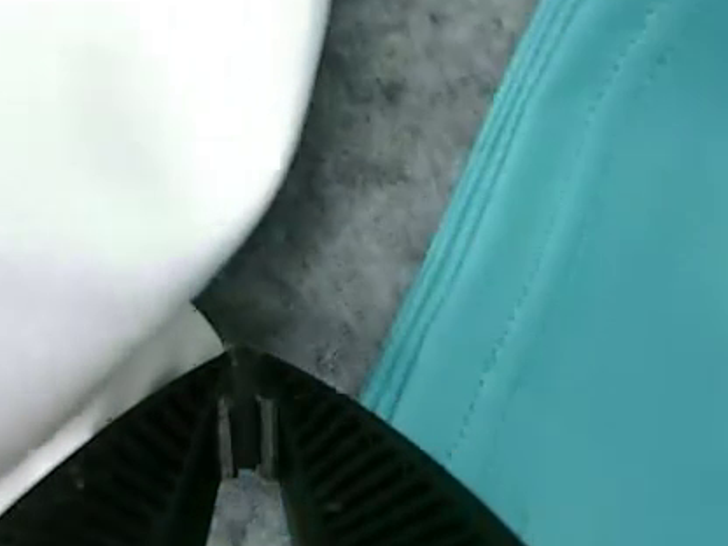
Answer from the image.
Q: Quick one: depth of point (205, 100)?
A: 4.9in
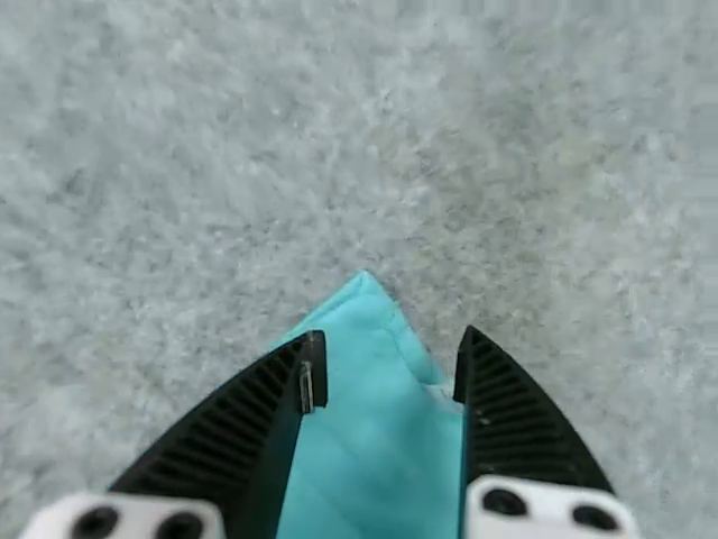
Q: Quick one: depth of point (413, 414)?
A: 6.3in
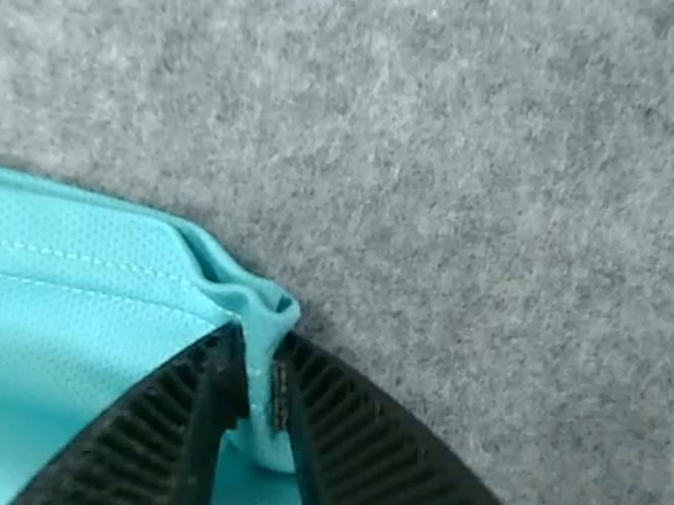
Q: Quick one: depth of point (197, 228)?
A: 4.8in
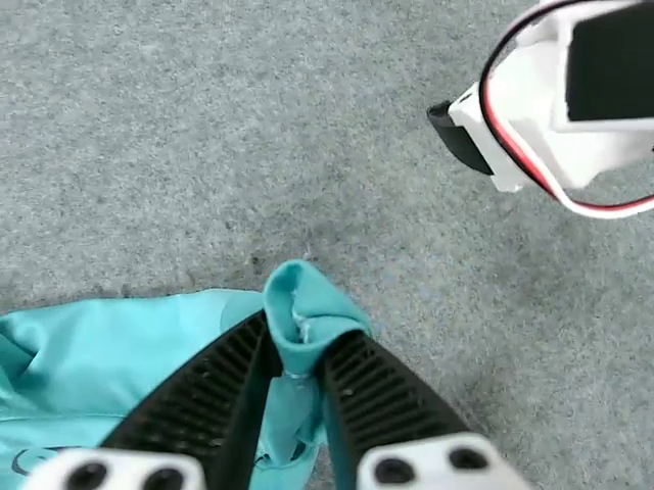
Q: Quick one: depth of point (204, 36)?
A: 16.4in
